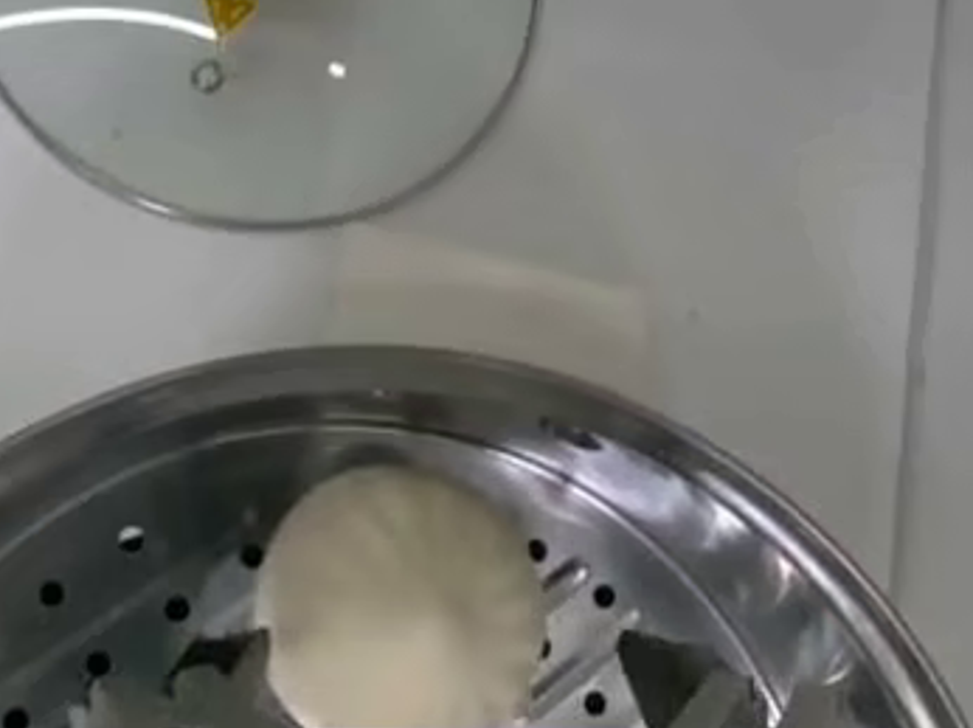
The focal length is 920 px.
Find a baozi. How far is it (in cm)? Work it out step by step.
Position in the image: (395, 600)
Edge pixels: (257, 598), (544, 598)
Size in pixels = 544 - 257 = 287 px
Real size ≈ 7.2 cm
Depth = focal length × real size / size in pixels = 920 × 7.2 / 287 = 23.1 cm
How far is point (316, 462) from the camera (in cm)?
25.8
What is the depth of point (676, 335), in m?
0.459
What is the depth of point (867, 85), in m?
0.507
